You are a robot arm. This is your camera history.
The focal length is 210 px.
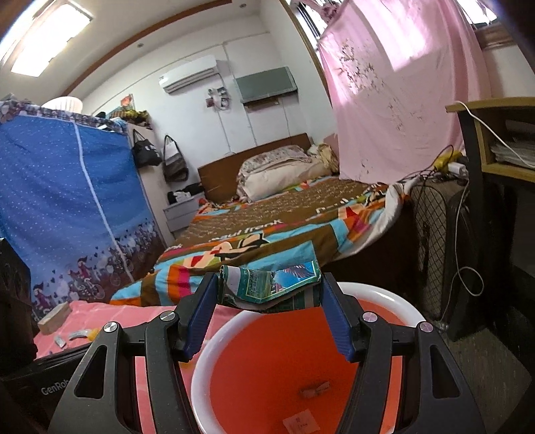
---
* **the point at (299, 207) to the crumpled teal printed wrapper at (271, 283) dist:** 1.09m
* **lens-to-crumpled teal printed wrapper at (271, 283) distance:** 0.11m
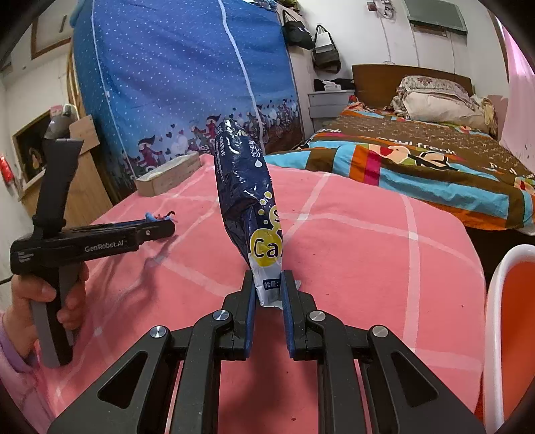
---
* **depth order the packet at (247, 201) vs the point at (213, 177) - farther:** The point at (213, 177)
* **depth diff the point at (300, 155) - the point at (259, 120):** -0.61m
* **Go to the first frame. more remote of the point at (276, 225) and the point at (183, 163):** The point at (183, 163)
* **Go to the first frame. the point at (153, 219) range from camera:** 1.79m
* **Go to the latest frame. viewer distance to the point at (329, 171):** 0.48m
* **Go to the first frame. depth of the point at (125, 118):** 1.75m
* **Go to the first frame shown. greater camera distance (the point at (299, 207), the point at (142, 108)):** The point at (142, 108)
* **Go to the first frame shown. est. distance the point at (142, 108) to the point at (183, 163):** 1.14m
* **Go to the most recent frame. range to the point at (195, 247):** 0.18m
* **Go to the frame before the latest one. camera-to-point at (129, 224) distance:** 1.35m
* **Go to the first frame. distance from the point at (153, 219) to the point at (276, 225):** 1.41m
